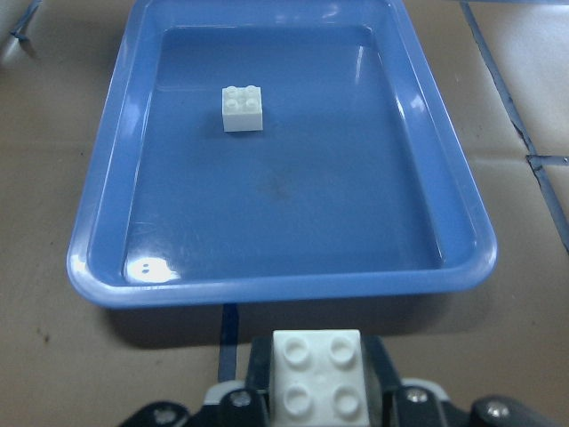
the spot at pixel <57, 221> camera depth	11 inches
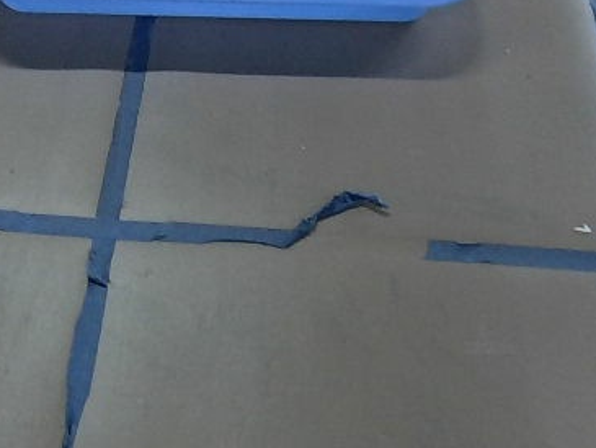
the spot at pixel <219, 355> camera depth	11 inches
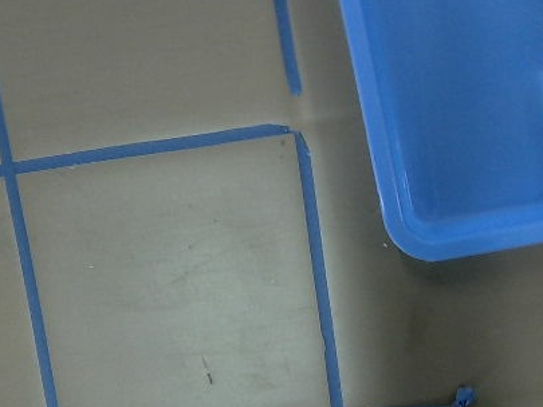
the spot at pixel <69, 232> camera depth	21 inches
